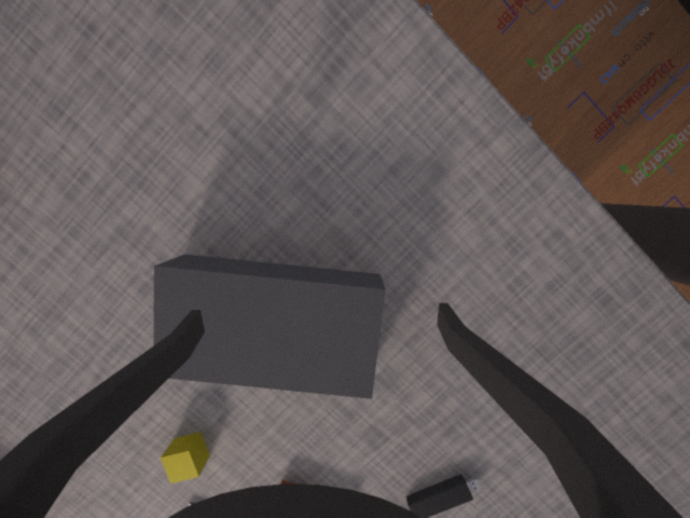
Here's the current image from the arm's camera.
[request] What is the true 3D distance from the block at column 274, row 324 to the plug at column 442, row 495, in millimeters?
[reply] It comes to 148 mm.
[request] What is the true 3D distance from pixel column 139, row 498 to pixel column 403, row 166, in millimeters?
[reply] It comes to 255 mm.
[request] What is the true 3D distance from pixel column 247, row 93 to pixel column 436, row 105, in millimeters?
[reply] It comes to 95 mm.
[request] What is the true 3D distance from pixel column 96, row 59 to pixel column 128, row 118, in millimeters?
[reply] It comes to 31 mm.
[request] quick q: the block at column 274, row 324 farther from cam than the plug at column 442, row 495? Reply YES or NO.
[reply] NO
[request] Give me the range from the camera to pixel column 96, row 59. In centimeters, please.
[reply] 18.9 cm.
